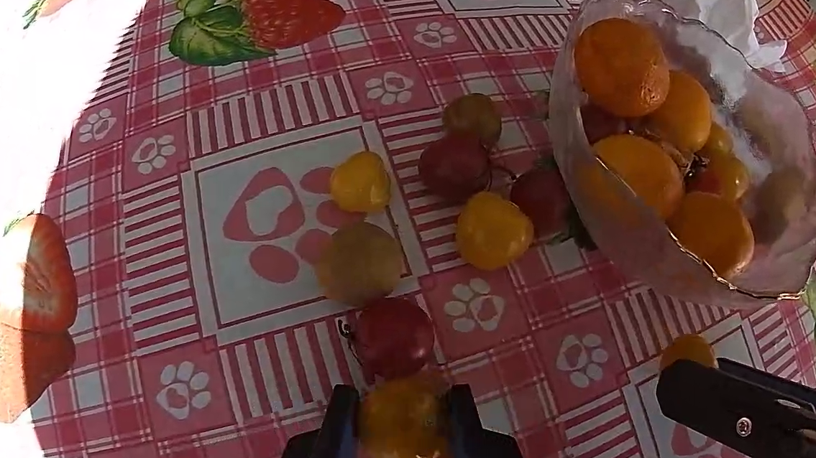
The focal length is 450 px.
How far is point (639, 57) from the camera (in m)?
0.117
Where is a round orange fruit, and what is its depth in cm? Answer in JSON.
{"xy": [620, 57], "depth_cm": 11.8}
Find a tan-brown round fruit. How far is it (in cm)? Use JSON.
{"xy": [360, 265], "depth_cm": 12.2}
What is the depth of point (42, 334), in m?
0.125
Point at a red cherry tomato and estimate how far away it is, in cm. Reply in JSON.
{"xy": [392, 333], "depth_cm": 12.0}
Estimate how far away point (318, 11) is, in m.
0.178
